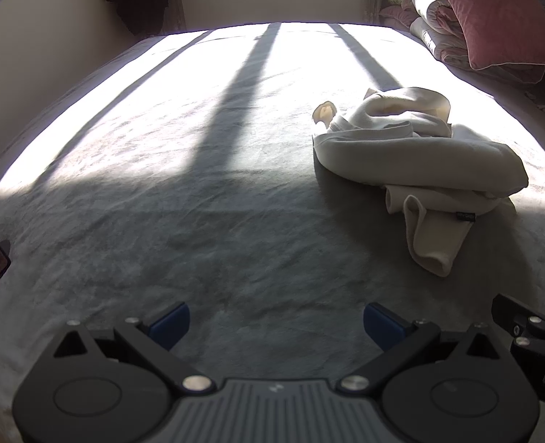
> Need the closer of the spot at x=265, y=273 and the spot at x=454, y=72 to the camera. Answer in a sentence.
The spot at x=265, y=273 is the nearer one.
> From where this photo was taken, how far away is the spot at x=398, y=112? Tell me briefly.
Close to 29.4cm.
> Please estimate how far the spot at x=398, y=112 lies from the spot at x=265, y=273. Answer in a sentence.
I get 25.7cm.
> Depth to the spot at x=363, y=68, please. Answer in a sentence.
I'd estimate 54.0cm.
> In the actual world, the spot at x=454, y=72 is how far from the spot at x=348, y=343? Tell me briefly.
Roughly 82.0cm.
> How far into the scene is the spot at x=262, y=52, counting from the camera? Tell me briefly.
66.8cm or so.
> Which lies at the greater depth: the spot at x=322, y=29 or the spot at x=348, y=343? Answer in a sentence.
It would be the spot at x=322, y=29.
